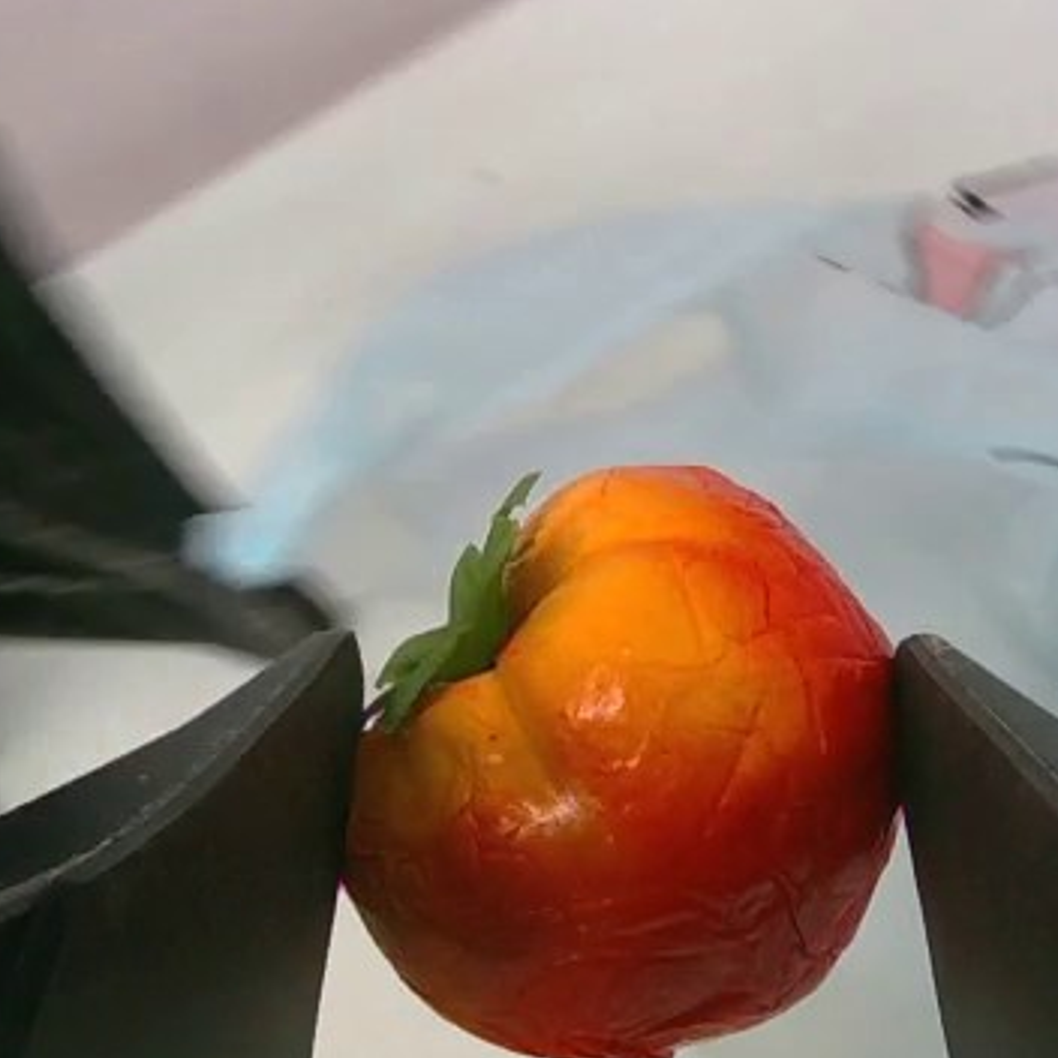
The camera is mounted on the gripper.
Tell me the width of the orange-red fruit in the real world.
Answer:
Around 5.4 cm
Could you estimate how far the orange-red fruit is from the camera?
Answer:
Around 12.2 cm
